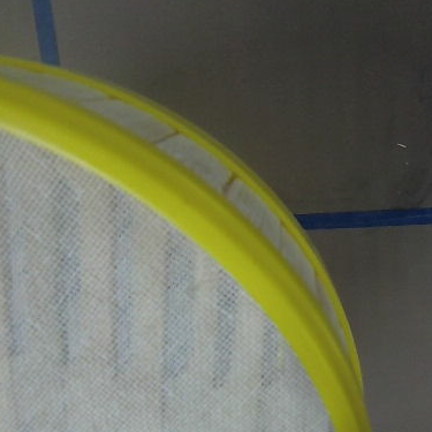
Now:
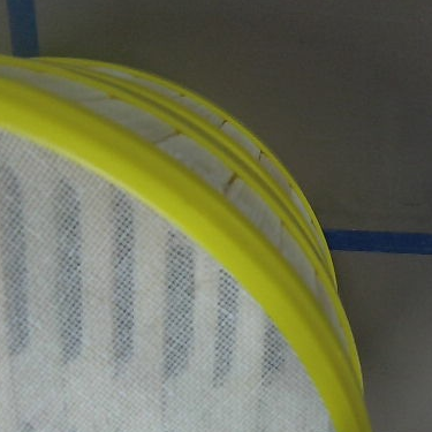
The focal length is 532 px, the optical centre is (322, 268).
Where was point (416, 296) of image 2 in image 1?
[357, 262]
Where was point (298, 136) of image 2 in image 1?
[250, 147]
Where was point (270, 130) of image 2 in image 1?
[229, 145]
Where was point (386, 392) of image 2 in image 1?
hidden
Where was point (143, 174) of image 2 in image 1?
moved
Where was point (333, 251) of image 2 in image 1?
hidden
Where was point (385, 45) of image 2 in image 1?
[303, 76]
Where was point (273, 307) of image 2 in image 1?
moved
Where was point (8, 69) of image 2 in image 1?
on the gripper
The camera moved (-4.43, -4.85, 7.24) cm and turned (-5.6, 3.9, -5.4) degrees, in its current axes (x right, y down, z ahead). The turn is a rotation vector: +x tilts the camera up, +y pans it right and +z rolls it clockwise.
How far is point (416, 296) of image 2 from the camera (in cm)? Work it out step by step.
In image 1: (357, 262)
Lens distortion: small
Corrected for the turn = (357, 262) rotated by (5.6, -3.9, 5.4) degrees = (324, 212)
Parallax in x = 324 - 416 = -92 px
Pixels from centre = 324 - 322 = 2 px
Depth = (focal length * move right - pixels from centre * move ahead) / parallax = (532 * (-4.43) - 2 * 7.24) / (-92) = (-2356.76 - 14.48) / (-92) = -2371.24 / (-92) = 25.8 cm
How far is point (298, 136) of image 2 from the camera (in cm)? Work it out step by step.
In image 1: (250, 147)
Lens distortion: small
Corrected for the turn = (250, 147) rotated by (5.6, -3.9, 5.4) degrees = (225, 81)
Parallax in x = 225 - 298 = -73 px
Pixels from centre = 225 - 322 = -97 px
Depth = (focal length * move right - pixels from centre * move ahead) / parallax = (532 * (-4.43) - (-97) * 7.24) / (-73) = (-2356.76 - (-702.28)) / (-73) = -1654.48 / (-73) = 22.7 cm
